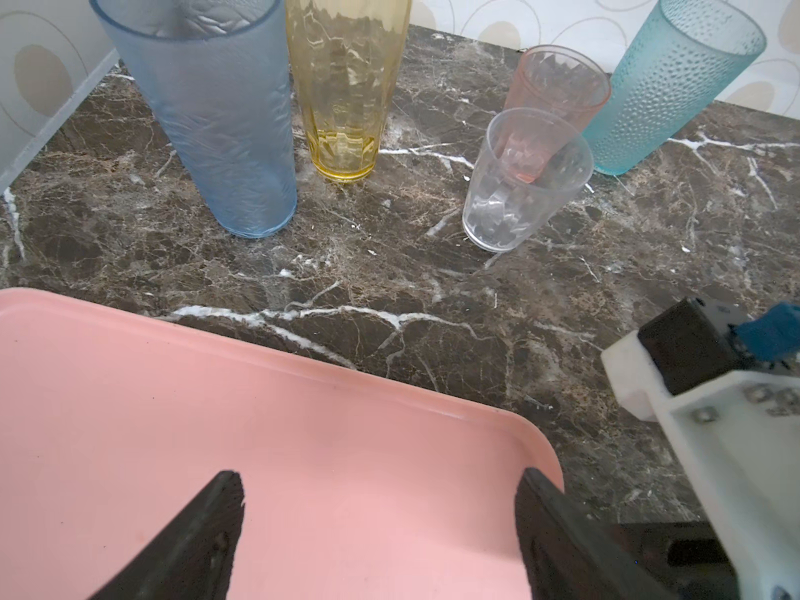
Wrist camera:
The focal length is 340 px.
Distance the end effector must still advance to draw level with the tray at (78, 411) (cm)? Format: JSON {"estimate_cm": 9.4}
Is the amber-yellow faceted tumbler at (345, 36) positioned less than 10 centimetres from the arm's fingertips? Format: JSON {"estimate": false}
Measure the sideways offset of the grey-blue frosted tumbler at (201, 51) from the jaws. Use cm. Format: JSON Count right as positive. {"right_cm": -7.1}
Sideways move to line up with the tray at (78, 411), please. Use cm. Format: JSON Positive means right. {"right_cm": -17.8}
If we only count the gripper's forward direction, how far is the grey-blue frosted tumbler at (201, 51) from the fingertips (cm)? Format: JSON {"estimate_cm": 10.8}
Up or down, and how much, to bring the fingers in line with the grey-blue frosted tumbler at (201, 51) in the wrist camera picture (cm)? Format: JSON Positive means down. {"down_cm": -11.1}
